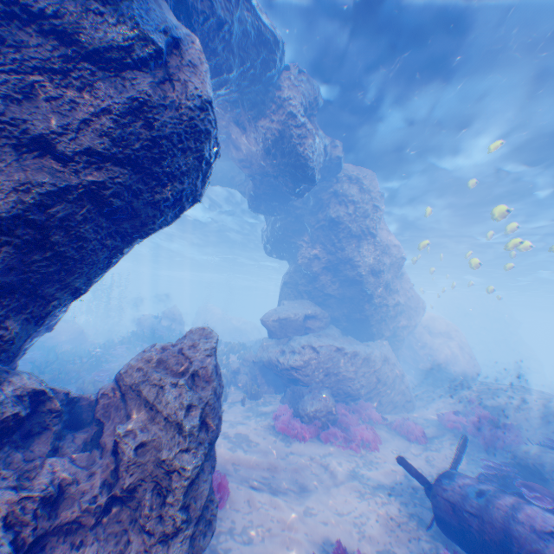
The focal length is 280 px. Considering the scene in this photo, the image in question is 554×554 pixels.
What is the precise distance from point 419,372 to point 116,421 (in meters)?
22.6

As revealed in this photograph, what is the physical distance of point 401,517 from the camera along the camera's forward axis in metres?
7.24

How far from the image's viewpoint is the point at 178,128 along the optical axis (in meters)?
4.53

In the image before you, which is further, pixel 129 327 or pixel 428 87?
pixel 129 327

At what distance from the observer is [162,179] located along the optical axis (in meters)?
4.81

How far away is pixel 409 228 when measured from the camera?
22.3 metres

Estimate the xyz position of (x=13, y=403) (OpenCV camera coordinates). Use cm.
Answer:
(-364, 175, 382)

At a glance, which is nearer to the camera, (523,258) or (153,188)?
(153,188)

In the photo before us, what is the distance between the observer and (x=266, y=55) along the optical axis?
323 inches

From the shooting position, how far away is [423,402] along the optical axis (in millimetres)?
15438

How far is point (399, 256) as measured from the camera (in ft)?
51.8

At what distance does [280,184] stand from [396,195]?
351 inches

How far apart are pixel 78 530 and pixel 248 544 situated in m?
3.35

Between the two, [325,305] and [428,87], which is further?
[325,305]

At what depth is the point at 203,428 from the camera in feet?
16.3

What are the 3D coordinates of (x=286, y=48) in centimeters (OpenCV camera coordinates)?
(30, -751, 912)

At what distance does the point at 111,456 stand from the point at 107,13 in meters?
6.44

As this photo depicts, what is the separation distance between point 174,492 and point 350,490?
6220 mm

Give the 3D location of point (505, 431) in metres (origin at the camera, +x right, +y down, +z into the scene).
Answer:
(9.20, 6.23, 11.17)

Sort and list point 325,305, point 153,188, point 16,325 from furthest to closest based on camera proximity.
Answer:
point 325,305, point 153,188, point 16,325

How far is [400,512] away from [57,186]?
10494 millimetres

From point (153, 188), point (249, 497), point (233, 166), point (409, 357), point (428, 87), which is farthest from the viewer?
point (409, 357)

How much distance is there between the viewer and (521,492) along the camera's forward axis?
682 cm
